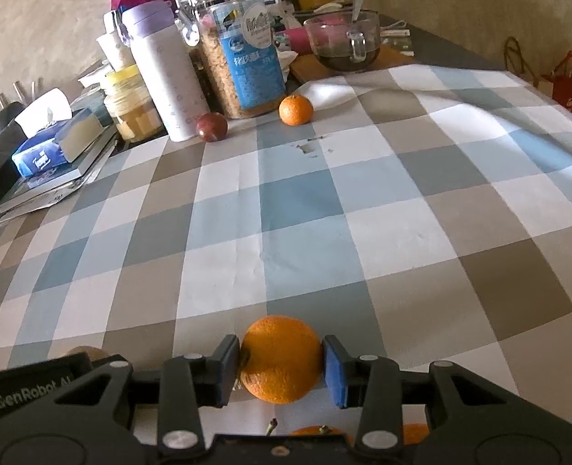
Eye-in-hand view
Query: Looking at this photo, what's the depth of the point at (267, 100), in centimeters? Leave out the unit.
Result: 39.8
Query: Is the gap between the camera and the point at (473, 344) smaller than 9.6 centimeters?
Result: No.
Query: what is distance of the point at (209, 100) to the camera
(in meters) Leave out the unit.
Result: 0.415
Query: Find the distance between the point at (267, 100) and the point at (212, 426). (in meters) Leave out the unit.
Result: 0.359
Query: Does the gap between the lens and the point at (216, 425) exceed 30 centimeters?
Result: No.
